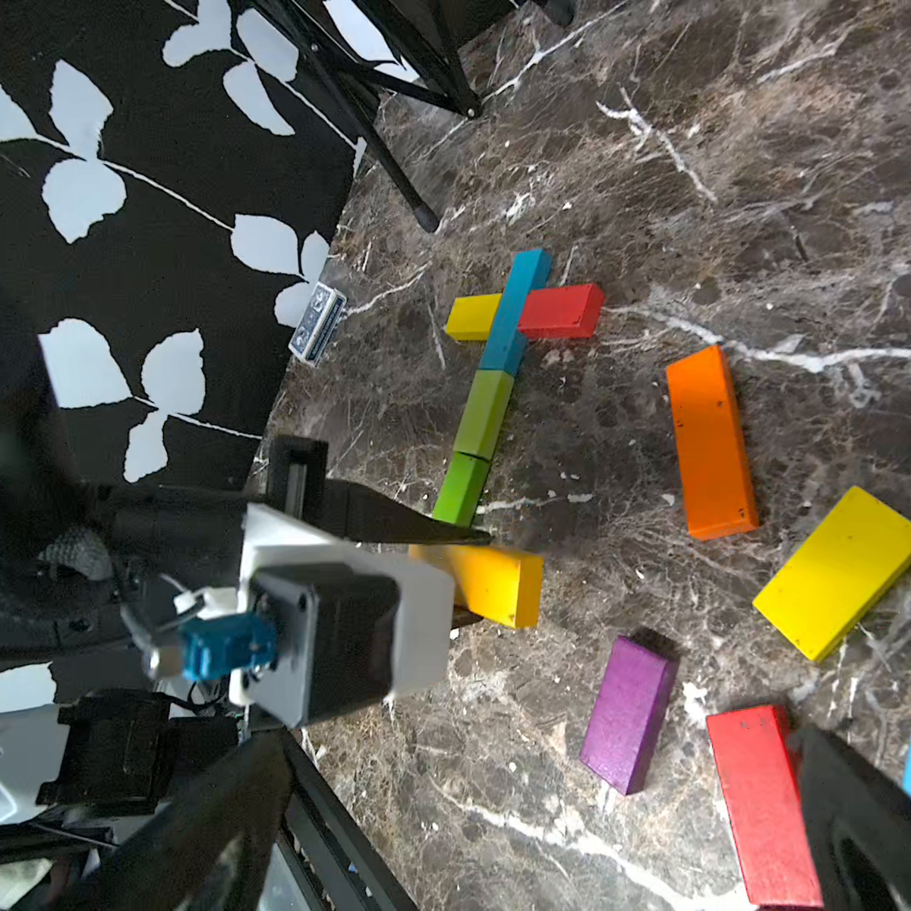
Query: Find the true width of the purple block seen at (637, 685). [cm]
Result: 3.0 cm
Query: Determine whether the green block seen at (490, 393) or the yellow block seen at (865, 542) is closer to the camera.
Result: The yellow block
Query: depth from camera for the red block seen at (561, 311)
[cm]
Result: 34.3 cm
